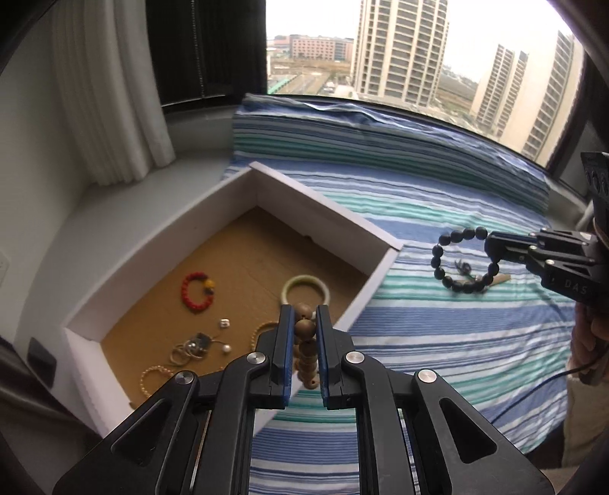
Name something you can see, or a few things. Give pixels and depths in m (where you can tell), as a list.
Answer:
- wooden bead bracelet (306,344)
- white box (327,213): 0.365 m

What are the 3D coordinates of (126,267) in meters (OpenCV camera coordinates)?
(-0.276, 0.025, 0.293)

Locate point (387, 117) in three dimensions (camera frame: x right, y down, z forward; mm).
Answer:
(236, -372, 544)

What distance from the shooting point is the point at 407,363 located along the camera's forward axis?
308 millimetres

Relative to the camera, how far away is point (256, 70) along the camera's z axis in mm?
531

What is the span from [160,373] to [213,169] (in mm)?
511

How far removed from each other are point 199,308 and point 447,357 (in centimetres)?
41.7

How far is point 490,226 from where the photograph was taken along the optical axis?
492 millimetres

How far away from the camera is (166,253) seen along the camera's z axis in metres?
0.360

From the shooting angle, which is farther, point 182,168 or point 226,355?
point 182,168

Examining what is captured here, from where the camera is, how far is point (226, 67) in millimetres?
521

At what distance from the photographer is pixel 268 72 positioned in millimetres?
560

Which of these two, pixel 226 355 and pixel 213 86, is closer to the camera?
pixel 226 355

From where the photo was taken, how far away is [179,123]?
1.814 ft

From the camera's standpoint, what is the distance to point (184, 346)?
0.306m

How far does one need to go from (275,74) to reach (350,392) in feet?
2.576

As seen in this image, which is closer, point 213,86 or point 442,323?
point 442,323

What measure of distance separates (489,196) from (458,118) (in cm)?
29.2
